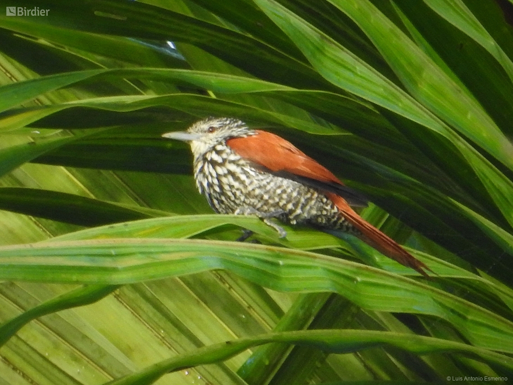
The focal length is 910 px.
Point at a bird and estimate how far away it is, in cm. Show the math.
Position in the image: (276, 184)
Edges: (165, 133), (430, 270)
Size in pixels = √((430 − 165)² + (270 − 133)²) = 298 px
Physical size ≈ 19.0 cm
Distance from the camera = focal length × physical size ÷ size in pixels = 910 × 19.0 ÷ 298 = 58.0 cm
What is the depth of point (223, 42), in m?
0.532
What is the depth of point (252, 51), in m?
0.535
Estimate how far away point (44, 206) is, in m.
0.505
